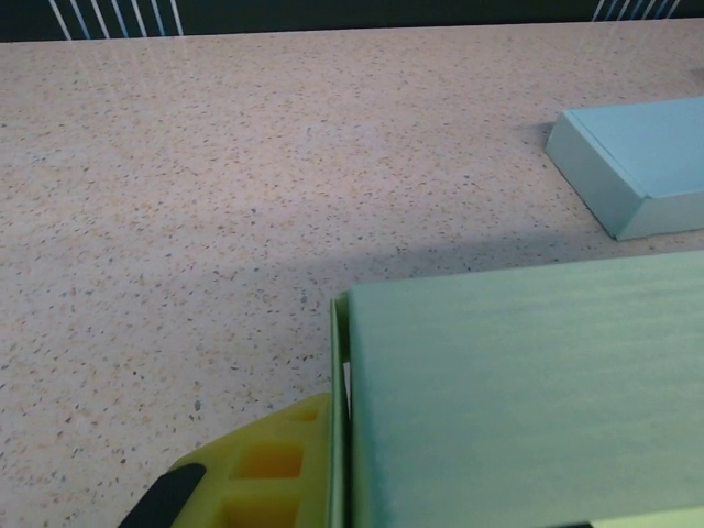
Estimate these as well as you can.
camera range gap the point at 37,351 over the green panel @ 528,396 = 0.19 meters
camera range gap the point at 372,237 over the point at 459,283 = 0.23 meters
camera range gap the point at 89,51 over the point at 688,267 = 0.36 meters
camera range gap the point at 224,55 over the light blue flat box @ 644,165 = 0.13 meters
